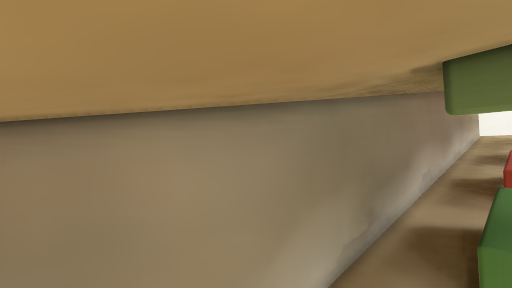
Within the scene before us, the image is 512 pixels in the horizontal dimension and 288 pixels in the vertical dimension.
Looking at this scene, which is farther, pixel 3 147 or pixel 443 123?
pixel 443 123

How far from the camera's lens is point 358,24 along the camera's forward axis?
0.09 m

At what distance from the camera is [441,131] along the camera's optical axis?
1087 millimetres

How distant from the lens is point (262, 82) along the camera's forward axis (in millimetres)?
185

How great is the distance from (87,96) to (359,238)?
0.63m

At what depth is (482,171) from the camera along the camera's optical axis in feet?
3.39

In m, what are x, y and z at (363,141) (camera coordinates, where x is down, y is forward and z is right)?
(-0.007, 0.589, 0.293)

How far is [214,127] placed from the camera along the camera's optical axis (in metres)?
0.32

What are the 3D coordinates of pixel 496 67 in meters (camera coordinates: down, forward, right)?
(-0.066, 0.185, 0.206)

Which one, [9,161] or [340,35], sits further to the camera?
[9,161]

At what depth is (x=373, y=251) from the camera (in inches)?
22.54

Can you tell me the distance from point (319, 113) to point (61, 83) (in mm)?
433

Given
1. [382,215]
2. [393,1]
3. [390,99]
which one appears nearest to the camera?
[393,1]

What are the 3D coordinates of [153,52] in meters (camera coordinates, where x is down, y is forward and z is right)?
(-0.037, 0.088, -0.042)

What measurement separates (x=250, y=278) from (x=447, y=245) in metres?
0.54

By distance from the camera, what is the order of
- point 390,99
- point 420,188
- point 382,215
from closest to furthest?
point 382,215 < point 390,99 < point 420,188

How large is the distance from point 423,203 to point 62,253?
1006 millimetres

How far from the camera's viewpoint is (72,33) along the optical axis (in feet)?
0.21

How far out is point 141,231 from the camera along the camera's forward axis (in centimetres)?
25.4

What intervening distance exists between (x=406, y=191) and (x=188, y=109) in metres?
0.82

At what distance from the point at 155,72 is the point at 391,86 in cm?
43.2

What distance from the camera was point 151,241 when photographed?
10.25 inches

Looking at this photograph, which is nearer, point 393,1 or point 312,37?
point 393,1
